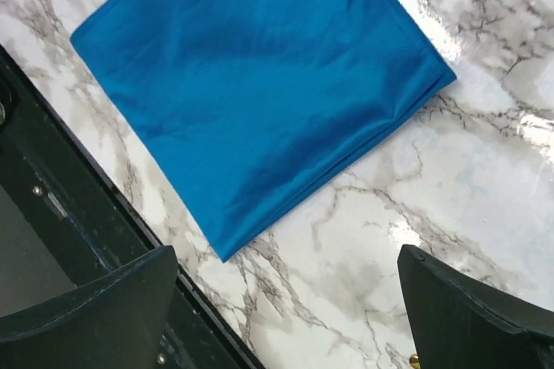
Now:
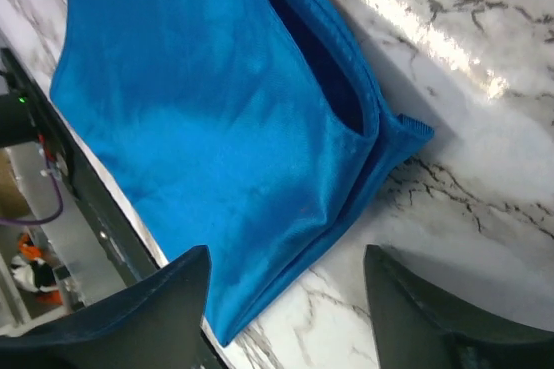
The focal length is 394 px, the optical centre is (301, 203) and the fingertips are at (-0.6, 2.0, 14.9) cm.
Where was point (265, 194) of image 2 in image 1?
[329, 117]
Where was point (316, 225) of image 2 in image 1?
[386, 122]
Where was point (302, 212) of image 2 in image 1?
[369, 120]
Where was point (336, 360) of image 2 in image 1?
[347, 238]
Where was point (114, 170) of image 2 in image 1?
[129, 110]
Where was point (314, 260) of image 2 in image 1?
[355, 159]
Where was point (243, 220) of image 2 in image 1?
[295, 140]
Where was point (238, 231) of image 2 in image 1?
[286, 149]
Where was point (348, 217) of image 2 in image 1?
[402, 119]
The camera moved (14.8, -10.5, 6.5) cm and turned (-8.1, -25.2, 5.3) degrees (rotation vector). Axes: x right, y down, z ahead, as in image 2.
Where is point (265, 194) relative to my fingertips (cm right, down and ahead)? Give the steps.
In image 1: (329, 117)
Lens distortion: small
Without the rotation = (329, 117) rotated by (8.1, 25.2, -5.3) degrees = (515, 27)
Disparity in x = 515 - 265 = 250 px
Pixels from centre = 515 - 301 = 214 px
Depth = (focal length × move right - pixels from centre × move ahead) / disparity = (394 × 14.8 - 214 × 6.5) / 250 = (5831.2 - 1391) / 250 = 4440.2 / 250 = 17.8 cm
Right of the camera = (x - centre x) × depth / focal length = (265 - 301) × 17.8 / 394 = -1.6 cm
Down from the camera = (y - centre y) × depth / focal length = (194 - 203) × 17.8 / 394 = -0.4 cm
From the fingertips = (right, down, depth) - fingertips = (-1.6, -0.4, 17.8) - (-0.6, 2.0, 14.9) = (-1.0, -2.4, 2.9) cm
Would the fingertips close on that exact spot? no
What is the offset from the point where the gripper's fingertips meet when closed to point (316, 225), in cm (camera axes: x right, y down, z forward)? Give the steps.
In image 1: (386, 122)
Lens distortion: small
Without the rotation = (386, 122) rotated by (8.1, 25.2, -5.3) degrees = (598, 15)
Disparity in x = 598 - 316 = 282 px
Pixels from centre = 598 - 301 = 297 px
Depth = (focal length × move right - pixels from centre × move ahead) / disparity = (394 × 14.8 - 297 × 6.5) / 282 = (5831.2 - 1930.5) / 282 = 3900.7 / 282 = 13.8 cm
Right of the camera = (x - centre x) × depth / focal length = (316 - 301) × 13.8 / 394 = 0.5 cm
Down from the camera = (y - centre y) × depth / focal length = (225 - 203) × 13.8 / 394 = 0.8 cm
From the fingertips = (right, down, depth) - fingertips = (0.5, 0.8, 13.8) - (-0.6, 2.0, 14.9) = (1.1, -1.2, -1.1) cm
Would the fingertips close on that exact spot? maybe
